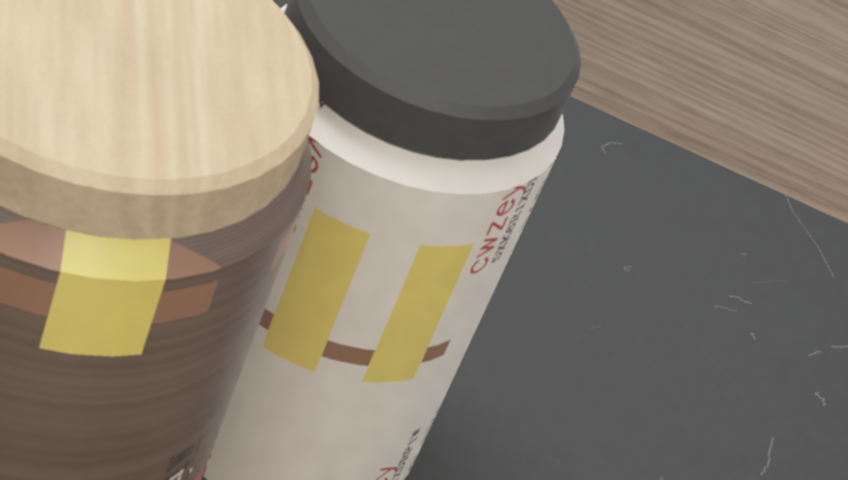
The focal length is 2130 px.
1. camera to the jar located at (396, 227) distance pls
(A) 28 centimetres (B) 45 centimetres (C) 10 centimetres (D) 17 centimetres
(B)
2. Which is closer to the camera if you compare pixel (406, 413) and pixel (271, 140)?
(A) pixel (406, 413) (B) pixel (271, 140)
(B)
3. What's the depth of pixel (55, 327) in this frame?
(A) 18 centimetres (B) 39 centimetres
(B)
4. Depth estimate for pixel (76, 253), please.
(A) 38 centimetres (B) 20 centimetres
(A)
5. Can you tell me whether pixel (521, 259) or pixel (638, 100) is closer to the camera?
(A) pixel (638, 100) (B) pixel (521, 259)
(B)
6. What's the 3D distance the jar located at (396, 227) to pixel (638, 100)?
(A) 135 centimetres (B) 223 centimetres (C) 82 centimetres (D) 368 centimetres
(A)
